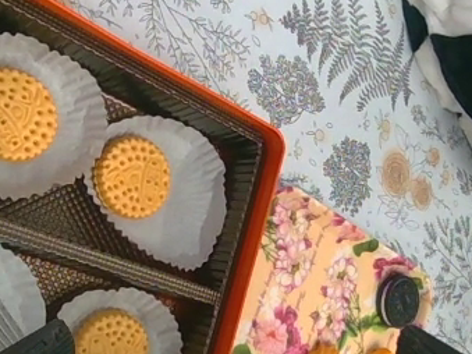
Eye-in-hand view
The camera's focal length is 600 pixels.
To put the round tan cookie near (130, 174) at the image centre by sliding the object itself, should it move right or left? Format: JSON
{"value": "right"}
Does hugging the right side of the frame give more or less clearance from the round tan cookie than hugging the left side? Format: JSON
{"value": "more"}
